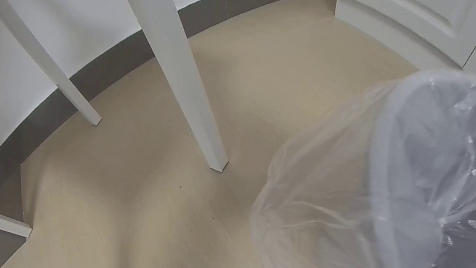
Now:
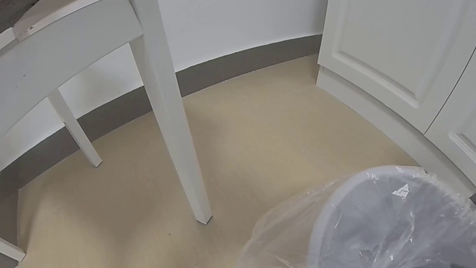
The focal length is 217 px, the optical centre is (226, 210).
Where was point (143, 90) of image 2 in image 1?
[139, 33]
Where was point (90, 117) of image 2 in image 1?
[84, 73]
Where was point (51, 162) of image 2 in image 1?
[50, 129]
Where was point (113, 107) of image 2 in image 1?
[108, 60]
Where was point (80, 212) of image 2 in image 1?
[83, 175]
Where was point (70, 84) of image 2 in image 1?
[53, 38]
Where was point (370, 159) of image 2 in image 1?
hidden
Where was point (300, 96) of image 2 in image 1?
[318, 28]
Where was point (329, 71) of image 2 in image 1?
out of view
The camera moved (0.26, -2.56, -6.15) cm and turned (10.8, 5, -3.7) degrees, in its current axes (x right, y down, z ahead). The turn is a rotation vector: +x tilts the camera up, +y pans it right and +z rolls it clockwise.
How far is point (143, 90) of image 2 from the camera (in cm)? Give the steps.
Same point in image 1: (139, 33)
Lens distortion: too large to triangulate
Estimated depth: about 58.8 cm
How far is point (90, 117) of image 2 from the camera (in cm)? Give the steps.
Same point in image 1: (84, 73)
Lens distortion: too large to triangulate
Estimated depth: about 55.1 cm
